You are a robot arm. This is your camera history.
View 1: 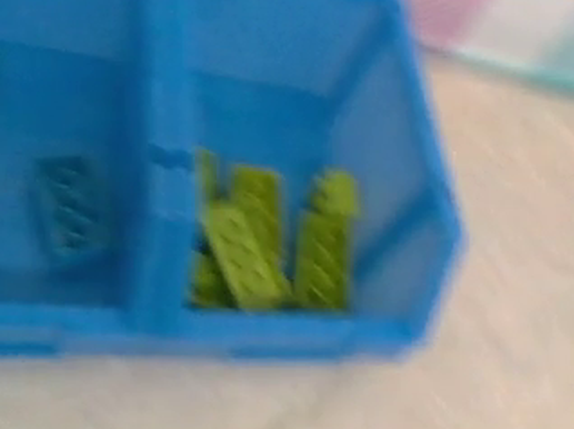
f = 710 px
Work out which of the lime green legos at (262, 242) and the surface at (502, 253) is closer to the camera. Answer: the lime green legos at (262, 242)
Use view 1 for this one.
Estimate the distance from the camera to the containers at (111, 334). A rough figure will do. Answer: Roughly 13 in from the viewpoint.
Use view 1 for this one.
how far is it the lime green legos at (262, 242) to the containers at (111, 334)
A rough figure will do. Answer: Somewhere around 5 in.
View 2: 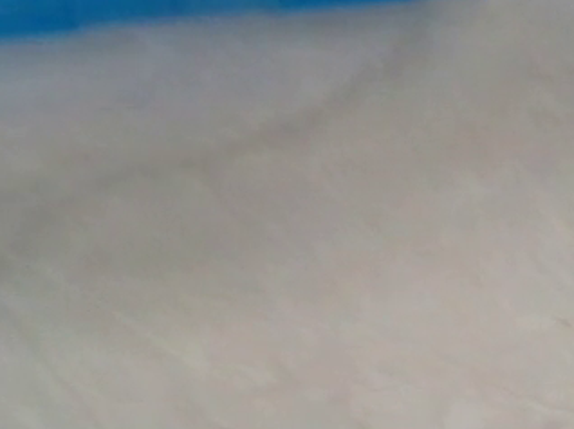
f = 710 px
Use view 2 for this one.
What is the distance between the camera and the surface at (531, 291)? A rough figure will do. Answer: 13 in or so.
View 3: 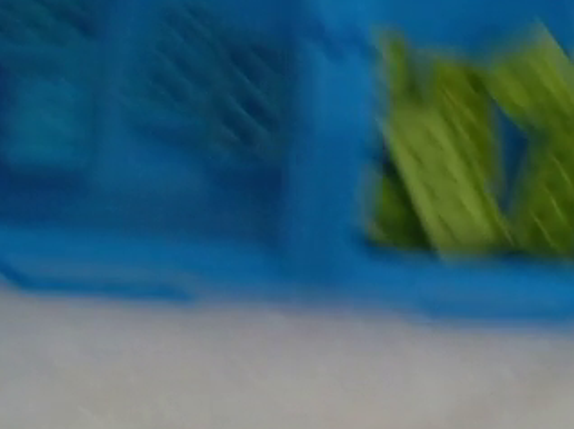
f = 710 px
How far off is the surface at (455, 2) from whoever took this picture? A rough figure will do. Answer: I'd say 15 in.
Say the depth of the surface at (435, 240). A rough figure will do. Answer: I'd estimate 12 in.
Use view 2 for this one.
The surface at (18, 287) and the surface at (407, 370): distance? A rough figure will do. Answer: 7 in or so.
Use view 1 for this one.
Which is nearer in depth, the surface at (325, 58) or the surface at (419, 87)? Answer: That's the surface at (419, 87).
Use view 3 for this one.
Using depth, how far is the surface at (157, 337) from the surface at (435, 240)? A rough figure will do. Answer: About 5 in.
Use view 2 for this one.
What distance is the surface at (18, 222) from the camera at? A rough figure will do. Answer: 12 in from the camera.
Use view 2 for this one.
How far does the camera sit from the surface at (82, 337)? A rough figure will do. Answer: 11 in, roughly.
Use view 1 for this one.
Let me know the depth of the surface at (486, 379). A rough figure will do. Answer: The surface at (486, 379) sits about 18 in away.
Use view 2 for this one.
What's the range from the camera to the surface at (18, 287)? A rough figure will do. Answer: About 12 in from the camera.
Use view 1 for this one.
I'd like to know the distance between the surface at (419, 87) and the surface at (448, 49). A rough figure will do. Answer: Roughly 10 in.
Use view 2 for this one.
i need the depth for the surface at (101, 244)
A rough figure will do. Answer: 12 in.
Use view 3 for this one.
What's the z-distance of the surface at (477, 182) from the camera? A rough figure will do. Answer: Somewhere near 12 in.
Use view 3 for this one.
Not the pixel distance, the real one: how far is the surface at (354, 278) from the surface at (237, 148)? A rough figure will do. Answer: About 4 in.
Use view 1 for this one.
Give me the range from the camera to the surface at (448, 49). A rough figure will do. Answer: Somewhere near 26 in.
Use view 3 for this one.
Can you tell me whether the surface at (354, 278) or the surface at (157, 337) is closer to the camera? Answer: The surface at (354, 278) is the nearer one.
